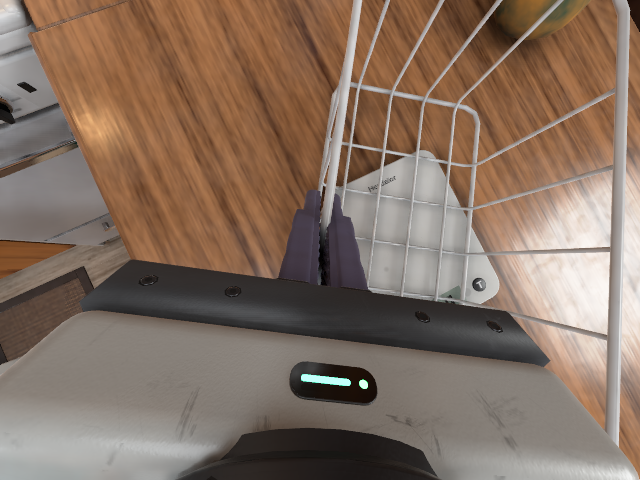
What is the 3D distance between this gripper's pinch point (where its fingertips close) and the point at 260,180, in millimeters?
153

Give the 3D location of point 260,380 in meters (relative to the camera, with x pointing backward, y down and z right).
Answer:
(-0.050, 0.029, -0.012)

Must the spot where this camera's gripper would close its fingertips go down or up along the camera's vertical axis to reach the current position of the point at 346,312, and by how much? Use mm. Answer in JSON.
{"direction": "down", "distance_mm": 51}

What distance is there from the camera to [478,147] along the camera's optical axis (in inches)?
14.00

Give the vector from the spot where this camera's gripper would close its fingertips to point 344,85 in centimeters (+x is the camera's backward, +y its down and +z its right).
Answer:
(5.1, -6.9, 1.4)

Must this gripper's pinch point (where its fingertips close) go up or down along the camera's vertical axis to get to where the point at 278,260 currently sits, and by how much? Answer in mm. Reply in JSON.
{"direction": "down", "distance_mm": 57}

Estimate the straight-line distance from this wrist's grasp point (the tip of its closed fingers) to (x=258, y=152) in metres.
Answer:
0.173

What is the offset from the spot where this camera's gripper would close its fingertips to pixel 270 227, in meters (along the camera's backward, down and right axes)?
(-0.115, 0.013, -0.067)

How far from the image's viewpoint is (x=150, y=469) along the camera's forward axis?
4.1cm

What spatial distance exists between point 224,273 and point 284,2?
1.459ft

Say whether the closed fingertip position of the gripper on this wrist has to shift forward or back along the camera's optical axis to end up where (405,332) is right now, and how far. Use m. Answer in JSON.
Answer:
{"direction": "back", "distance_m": 0.137}

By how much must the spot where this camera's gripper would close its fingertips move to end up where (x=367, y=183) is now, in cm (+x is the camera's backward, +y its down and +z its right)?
(-11.2, -4.4, 6.1)

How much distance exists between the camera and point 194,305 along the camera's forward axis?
0.213 feet

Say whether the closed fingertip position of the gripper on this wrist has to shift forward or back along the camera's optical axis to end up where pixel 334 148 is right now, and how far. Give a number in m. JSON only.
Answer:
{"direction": "back", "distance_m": 0.055}

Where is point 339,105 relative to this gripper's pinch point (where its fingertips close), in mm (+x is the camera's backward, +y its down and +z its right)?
(51, -56, 11)

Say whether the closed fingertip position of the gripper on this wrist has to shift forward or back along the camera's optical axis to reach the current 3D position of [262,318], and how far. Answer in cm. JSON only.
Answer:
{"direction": "back", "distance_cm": 14.1}

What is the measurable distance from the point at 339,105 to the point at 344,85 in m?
0.013

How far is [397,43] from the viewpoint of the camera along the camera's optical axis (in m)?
0.358

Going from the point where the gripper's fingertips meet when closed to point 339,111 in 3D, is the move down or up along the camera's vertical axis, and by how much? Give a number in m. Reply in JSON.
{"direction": "up", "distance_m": 0.052}

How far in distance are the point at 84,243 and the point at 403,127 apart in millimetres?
1276
